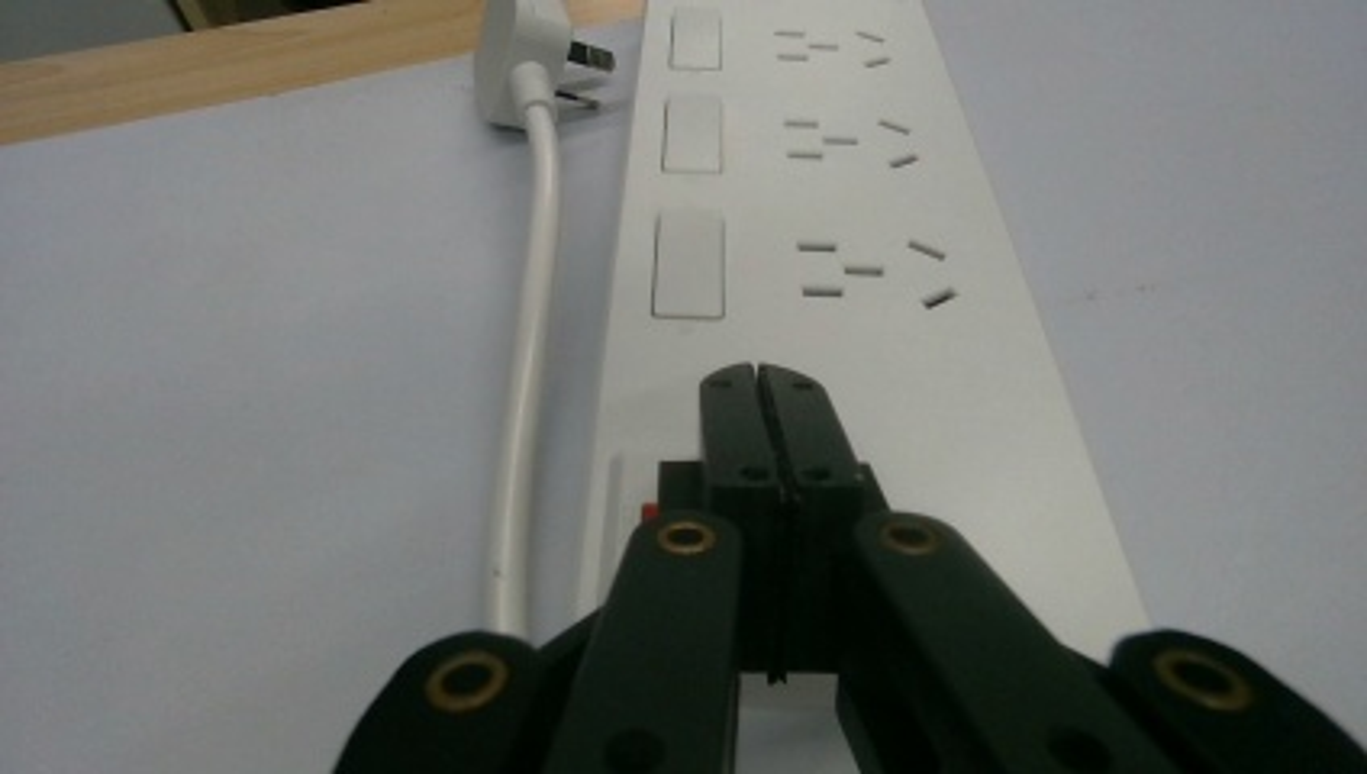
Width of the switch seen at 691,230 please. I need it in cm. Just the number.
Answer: 1.4
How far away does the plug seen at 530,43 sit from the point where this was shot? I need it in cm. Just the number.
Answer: 18.7
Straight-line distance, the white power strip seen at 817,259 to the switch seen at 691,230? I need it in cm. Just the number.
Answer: 2.7
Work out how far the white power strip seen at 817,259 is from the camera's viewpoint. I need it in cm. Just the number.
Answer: 14.4
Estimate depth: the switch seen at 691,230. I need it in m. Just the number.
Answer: 0.148
